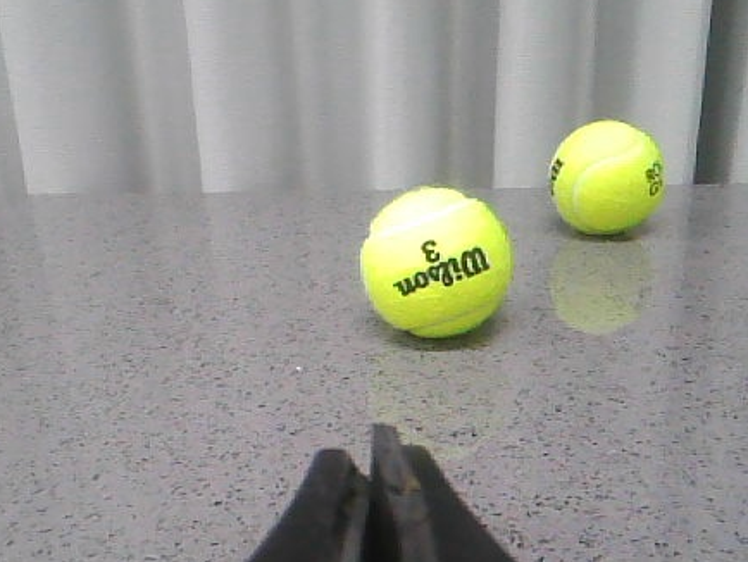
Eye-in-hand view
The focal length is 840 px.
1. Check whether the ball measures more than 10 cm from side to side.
No.
